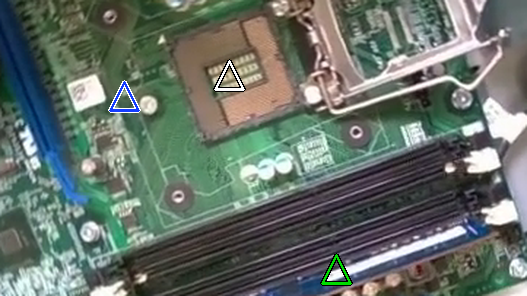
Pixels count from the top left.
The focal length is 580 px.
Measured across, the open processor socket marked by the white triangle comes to 40 mm.
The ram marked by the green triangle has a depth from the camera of 217 mm.
